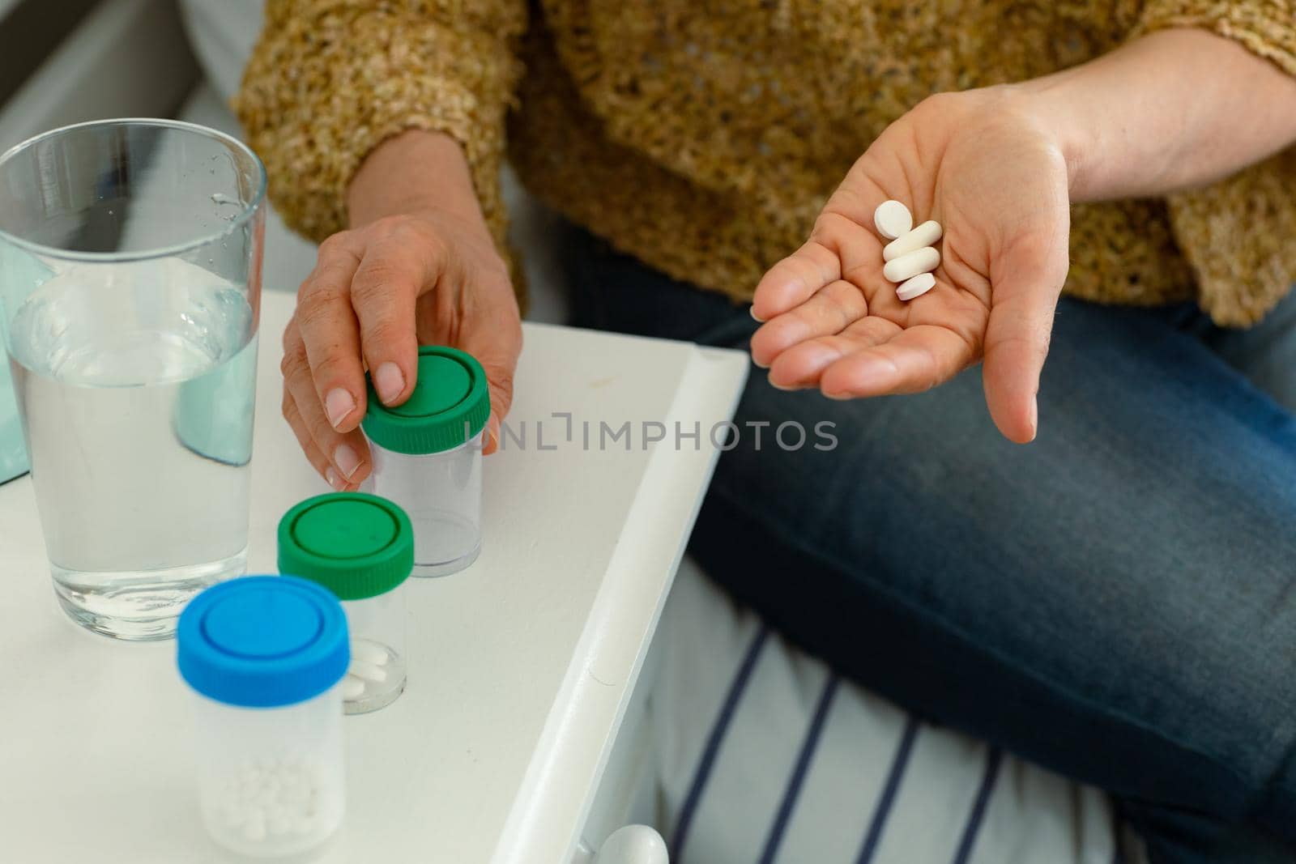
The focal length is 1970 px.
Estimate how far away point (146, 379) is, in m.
0.578
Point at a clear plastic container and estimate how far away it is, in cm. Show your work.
Location: (436, 457)
Opposite edges: (433, 346), (436, 574)
Size in pixels = √((436 - 433)² + (574 - 346)²) = 228 px
Real size ≈ 7.8 cm
Depth = focal length × real size / size in pixels = 1970 × 7.8 / 228 = 67.4 cm
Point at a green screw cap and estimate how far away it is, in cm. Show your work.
Location: (347, 544)
Opposite edges: (279, 535), (412, 552)
Size in pixels = √((412 - 279)² + (552 - 535)²) = 134 px
Real size ≈ 3.9 cm
Depth = focal length × real size / size in pixels = 1970 × 3.9 / 134 = 57.3 cm
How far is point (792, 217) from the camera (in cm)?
96.2
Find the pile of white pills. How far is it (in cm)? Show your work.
Location: (276, 803)
Opposite edges: (215, 809), (340, 801)
Size in pixels = √((340 - 215)² + (809 - 801)²) = 125 px
Real size ≈ 3.5 cm
Depth = focal length × real size / size in pixels = 1970 × 3.5 / 125 = 55.2 cm
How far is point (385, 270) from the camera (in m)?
0.706
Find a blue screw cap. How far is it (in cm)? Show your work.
Location: (263, 641)
Opposite edges: (176, 644), (347, 637)
Size in pixels = √((347 - 176)² + (644 - 637)²) = 171 px
Real size ≈ 4.5 cm
Depth = focal length × real size / size in pixels = 1970 × 4.5 / 171 = 51.8 cm
